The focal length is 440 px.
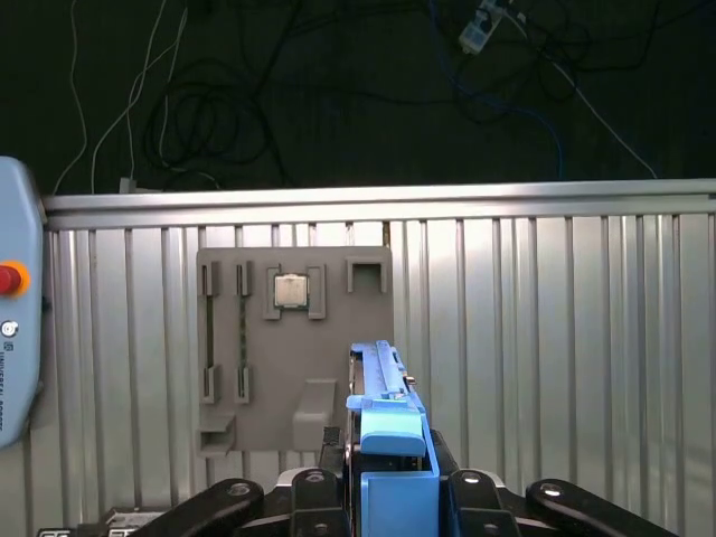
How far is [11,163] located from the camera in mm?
440

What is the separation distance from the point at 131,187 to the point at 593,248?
4.115 feet

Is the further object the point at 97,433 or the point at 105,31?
the point at 105,31

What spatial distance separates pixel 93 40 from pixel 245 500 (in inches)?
64.62

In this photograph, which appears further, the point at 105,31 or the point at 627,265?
the point at 105,31

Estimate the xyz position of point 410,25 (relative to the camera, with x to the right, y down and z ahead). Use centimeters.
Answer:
(15.3, -73.8, 129.9)

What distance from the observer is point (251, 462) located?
1.571ft

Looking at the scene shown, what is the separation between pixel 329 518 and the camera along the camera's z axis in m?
0.089

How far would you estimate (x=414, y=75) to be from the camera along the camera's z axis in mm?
1303

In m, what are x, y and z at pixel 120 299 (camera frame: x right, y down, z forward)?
(-0.258, 0.027, 0.477)

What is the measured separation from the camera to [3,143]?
133.1 cm

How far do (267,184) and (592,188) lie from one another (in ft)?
3.284

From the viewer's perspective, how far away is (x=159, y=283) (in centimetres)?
47.7

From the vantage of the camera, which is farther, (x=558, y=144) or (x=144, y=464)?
(x=558, y=144)

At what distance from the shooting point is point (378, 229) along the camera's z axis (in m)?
0.478

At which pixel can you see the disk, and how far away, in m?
(386, 416), 0.130 m

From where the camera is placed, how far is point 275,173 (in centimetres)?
131.1

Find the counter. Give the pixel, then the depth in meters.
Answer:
(559, 335), 0.481 meters

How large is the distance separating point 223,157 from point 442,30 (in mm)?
750
